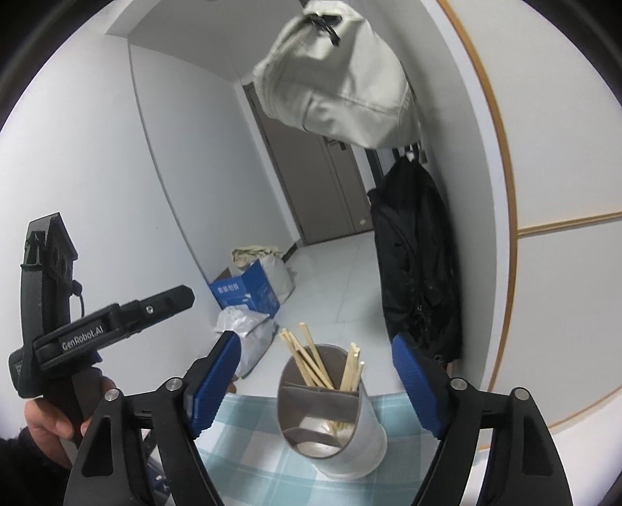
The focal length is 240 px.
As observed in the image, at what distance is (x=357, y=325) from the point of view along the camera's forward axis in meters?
1.184

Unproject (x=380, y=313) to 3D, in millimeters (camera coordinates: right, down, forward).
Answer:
(321, 220, 1212)

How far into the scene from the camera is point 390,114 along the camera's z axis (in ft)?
0.725

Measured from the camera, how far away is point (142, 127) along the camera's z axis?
96.7 centimetres

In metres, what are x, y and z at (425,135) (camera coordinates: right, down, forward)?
(0.181, -0.229, 0.329)

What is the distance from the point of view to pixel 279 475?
10.38 inches

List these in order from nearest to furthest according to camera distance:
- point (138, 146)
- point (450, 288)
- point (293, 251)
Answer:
1. point (450, 288)
2. point (138, 146)
3. point (293, 251)

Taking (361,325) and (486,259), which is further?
(361,325)

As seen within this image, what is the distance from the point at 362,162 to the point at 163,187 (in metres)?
1.741

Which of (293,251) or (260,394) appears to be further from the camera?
(293,251)

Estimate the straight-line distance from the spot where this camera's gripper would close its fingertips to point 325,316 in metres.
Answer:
1.251

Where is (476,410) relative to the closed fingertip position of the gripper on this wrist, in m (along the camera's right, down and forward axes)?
(0.050, 0.009, -0.074)

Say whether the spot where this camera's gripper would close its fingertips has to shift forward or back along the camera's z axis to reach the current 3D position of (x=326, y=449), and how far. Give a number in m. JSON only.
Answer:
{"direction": "forward", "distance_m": 0.079}

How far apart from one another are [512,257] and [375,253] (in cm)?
173.9

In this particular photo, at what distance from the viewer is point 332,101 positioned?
0.254m

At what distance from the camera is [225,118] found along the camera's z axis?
1782mm

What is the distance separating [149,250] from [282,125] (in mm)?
1830

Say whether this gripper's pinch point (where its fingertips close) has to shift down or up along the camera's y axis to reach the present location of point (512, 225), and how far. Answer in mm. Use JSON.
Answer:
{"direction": "up", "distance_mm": 76}

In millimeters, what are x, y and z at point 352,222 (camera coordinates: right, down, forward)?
(355, -509, 2455)

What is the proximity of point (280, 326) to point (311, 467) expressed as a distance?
116.1 centimetres

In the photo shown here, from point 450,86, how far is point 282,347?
127.0 cm

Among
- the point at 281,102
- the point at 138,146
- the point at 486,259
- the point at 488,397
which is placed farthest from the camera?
the point at 138,146

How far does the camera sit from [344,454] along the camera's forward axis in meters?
0.194

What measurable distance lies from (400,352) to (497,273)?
0.152 metres

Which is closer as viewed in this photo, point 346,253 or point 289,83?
point 289,83

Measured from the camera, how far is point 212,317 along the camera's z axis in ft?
4.504

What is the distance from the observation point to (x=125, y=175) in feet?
2.939
